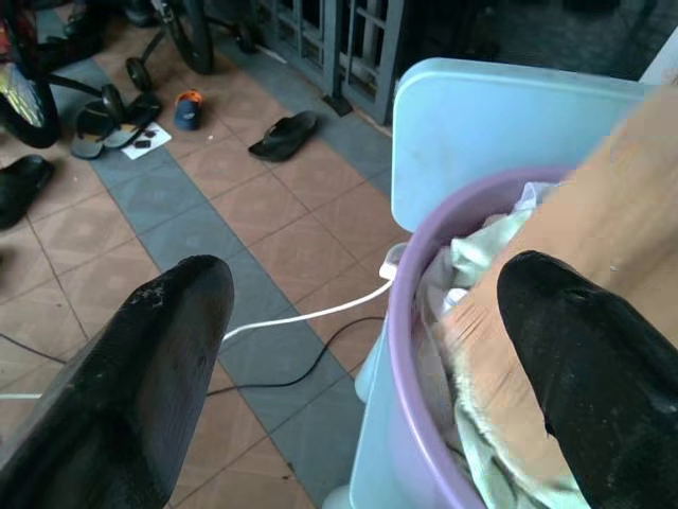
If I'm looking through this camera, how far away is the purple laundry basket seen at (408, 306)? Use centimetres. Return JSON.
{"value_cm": 29.2}
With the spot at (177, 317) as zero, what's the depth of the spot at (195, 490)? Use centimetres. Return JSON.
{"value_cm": 67.0}
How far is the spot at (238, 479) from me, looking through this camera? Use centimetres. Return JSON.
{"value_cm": 75.5}
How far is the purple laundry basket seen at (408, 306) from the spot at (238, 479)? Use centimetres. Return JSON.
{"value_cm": 63.2}
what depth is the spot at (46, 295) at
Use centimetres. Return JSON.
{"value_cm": 92.1}
